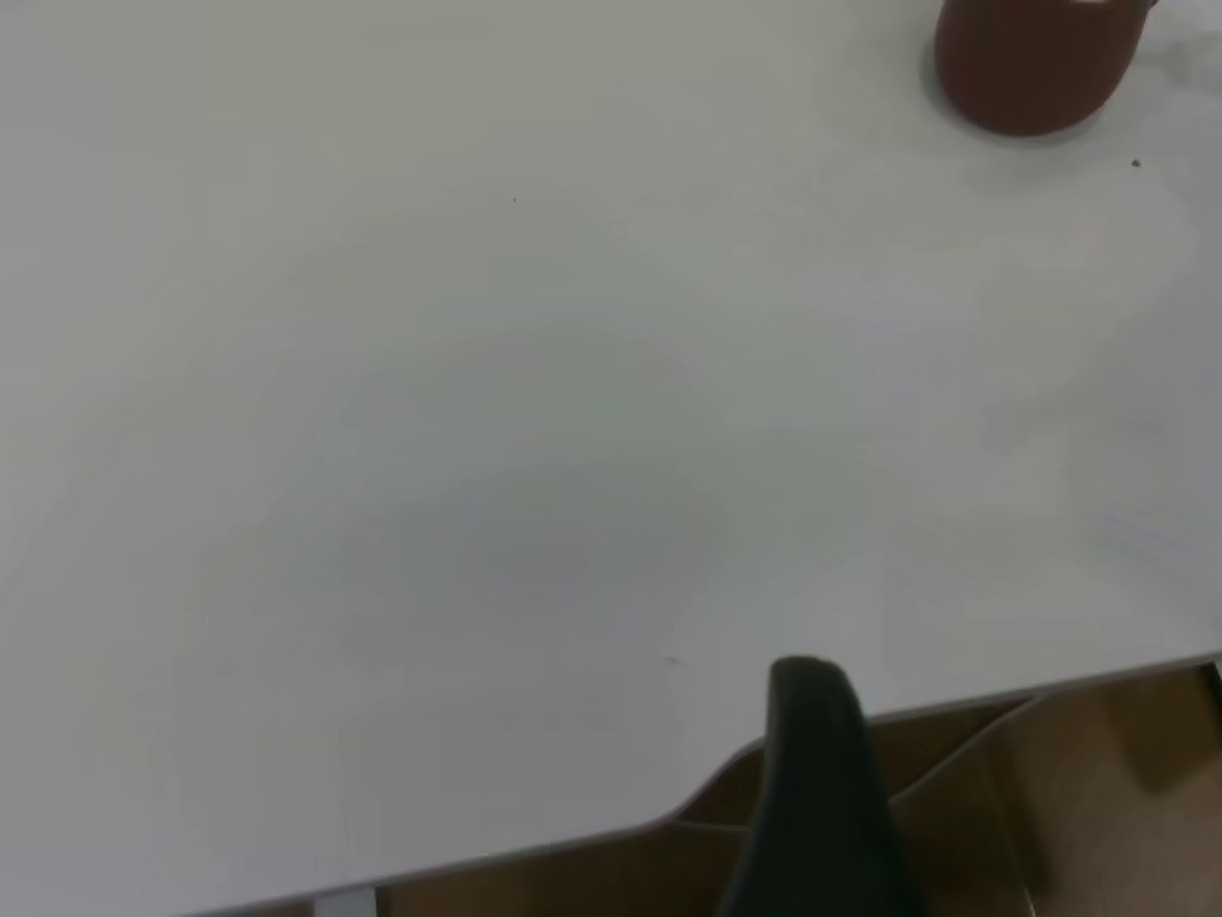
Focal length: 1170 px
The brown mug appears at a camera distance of 54.4 centimetres.
